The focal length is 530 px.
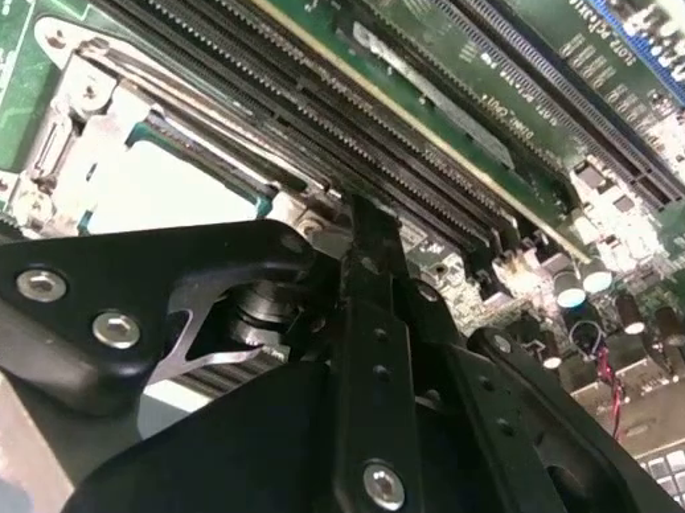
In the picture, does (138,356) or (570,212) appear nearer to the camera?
(138,356)

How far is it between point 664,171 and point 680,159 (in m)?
0.01

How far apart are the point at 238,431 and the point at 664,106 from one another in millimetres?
128

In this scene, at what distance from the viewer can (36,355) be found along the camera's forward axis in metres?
0.07

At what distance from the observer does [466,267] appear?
0.526 feet

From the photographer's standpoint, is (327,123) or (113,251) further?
(327,123)

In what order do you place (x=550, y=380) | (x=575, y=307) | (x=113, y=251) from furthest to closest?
1. (x=575, y=307)
2. (x=550, y=380)
3. (x=113, y=251)

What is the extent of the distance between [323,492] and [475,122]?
10.1 centimetres

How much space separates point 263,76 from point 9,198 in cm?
9.6

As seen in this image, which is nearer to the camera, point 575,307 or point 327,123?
point 327,123

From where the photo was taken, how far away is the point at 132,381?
0.230 ft

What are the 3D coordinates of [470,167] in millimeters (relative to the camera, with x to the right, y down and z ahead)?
(26, -18, 107)

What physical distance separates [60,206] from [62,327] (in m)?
0.10

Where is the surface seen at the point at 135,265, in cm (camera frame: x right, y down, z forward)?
(-3.4, 0.1, 8.5)

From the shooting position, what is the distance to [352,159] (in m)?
0.14

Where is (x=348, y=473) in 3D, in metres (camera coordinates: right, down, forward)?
(0.001, 0.027, 0.064)

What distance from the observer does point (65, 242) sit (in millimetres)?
81

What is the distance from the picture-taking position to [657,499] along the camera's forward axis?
89mm

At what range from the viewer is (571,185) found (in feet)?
0.48

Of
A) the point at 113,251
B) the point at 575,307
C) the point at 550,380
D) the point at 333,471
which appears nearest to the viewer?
the point at 333,471

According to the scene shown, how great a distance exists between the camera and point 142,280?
83 millimetres

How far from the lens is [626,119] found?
134 millimetres

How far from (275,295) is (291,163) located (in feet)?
0.16
